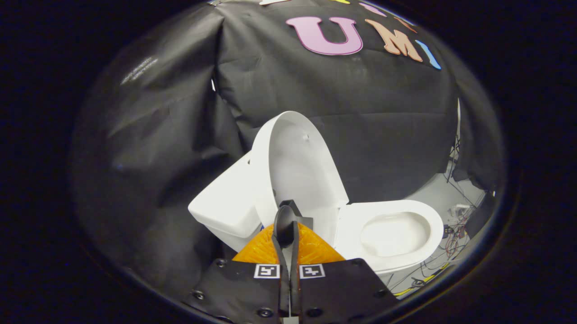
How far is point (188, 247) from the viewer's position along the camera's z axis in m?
0.267

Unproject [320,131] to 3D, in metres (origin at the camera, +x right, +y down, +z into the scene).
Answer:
(0.102, -0.160, 0.538)

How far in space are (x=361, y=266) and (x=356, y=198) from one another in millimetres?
675

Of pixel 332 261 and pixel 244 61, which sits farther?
pixel 244 61

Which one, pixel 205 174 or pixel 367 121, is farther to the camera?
pixel 367 121

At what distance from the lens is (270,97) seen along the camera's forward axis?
0.495 metres

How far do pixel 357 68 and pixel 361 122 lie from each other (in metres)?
0.257

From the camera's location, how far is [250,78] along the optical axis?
0.454 meters

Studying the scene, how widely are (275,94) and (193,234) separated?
0.598 m

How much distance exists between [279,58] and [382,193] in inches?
32.60

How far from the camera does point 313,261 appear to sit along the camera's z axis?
0.076 metres

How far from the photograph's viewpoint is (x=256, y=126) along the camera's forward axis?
1.839 feet

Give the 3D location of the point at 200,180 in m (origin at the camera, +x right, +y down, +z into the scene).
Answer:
(-0.256, 0.039, 0.349)

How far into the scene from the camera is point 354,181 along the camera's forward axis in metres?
0.621

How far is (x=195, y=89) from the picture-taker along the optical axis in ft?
1.146

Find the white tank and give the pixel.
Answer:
(225, 202)

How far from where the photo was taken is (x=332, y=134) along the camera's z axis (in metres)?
0.537

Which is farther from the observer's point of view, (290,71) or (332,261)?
(290,71)
